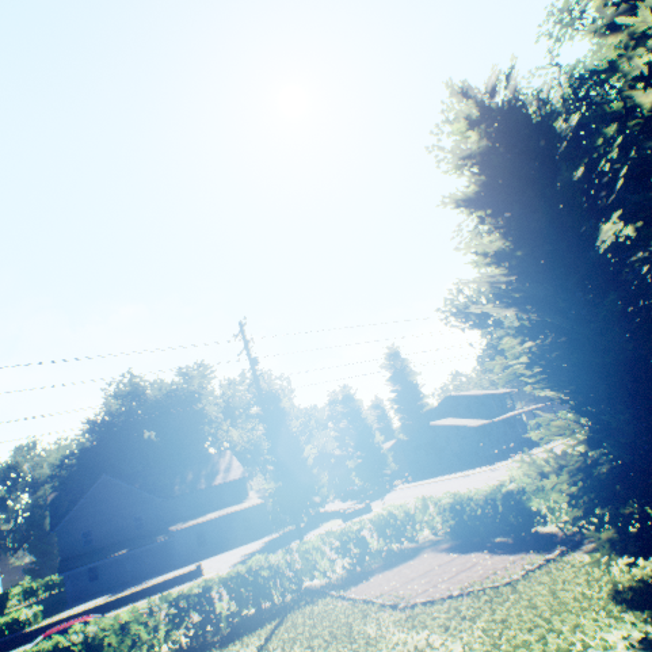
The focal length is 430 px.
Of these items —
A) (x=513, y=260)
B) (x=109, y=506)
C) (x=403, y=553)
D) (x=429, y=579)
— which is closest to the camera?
(x=513, y=260)

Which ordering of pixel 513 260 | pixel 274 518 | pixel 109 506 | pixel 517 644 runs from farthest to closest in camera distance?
pixel 274 518 → pixel 109 506 → pixel 513 260 → pixel 517 644

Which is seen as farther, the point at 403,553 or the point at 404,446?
the point at 404,446

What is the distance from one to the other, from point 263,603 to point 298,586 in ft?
5.84

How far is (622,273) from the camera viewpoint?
974 cm

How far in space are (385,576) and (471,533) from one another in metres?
3.70

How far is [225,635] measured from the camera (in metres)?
13.1

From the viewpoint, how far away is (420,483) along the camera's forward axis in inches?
1902

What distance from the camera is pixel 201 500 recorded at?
47971 millimetres

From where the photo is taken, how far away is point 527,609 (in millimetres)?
8741

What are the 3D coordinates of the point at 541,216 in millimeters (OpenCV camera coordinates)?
(4441, -2204, 9446)

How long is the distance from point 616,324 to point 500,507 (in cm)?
837

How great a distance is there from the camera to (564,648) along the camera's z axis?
22.5 feet

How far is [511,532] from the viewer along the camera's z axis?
15.6 m

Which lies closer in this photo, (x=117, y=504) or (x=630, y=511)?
(x=630, y=511)

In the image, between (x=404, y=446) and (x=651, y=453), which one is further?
(x=404, y=446)

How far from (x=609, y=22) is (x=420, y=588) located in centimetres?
1414

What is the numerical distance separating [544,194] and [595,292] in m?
2.47

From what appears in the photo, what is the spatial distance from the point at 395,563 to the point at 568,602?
869 cm

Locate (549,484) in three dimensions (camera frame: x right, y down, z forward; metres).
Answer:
(4.50, 3.24, 8.64)

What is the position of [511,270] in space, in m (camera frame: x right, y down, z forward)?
(4.39, -1.25, 10.68)

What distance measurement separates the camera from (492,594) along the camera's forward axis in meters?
10.2

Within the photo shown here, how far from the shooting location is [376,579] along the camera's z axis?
14656 millimetres
